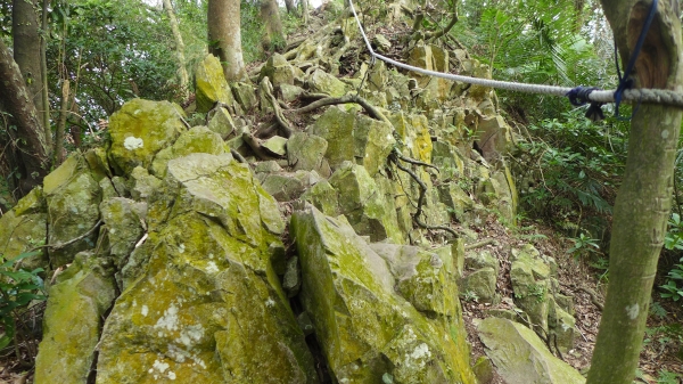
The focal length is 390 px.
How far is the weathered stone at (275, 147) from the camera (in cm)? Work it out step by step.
Edges: (260, 144), (286, 144)
Real span ≈ 30.7 cm
Apparent span = 286 - 260 = 26 px
Distance from the camera = focal length * real span / apparent span = 390 * 30.7 / 26 = 460.5 cm
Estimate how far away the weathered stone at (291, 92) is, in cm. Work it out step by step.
Edges: (279, 90), (304, 90)
Real span ≈ 37.7 cm
Apparent span = 304 - 279 = 25 px
Distance from the camera = focal length * real span / apparent span = 390 * 37.7 / 25 = 588.1 cm
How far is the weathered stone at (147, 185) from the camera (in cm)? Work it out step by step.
Edges: (152, 174), (133, 199)
Real span ≈ 27.4 cm
Apparent span = sqrt((152 - 133)^2 + (199 - 174)^2) = 31 px
Distance from the camera = focal length * real span / apparent span = 390 * 27.4 / 31 = 344.7 cm
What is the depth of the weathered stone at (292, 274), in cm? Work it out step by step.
Edges: (290, 257), (292, 297)
Real span ≈ 29.3 cm
Apparent span = sqrt((292 - 290)^2 + (297 - 257)^2) = 40 px
Distance from the camera = focal length * real span / apparent span = 390 * 29.3 / 40 = 285.7 cm
